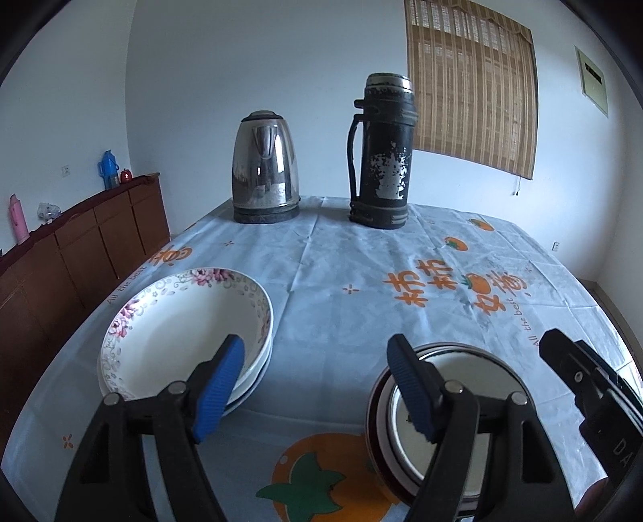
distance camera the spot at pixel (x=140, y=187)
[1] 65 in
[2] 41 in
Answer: [1] 65 in
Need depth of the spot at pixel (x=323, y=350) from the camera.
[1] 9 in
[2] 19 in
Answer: [1] 9 in
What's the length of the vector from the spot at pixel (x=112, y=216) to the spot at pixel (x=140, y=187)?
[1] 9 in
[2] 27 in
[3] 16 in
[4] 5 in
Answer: [3] 16 in
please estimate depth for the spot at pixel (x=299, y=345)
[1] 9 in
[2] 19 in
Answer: [1] 9 in
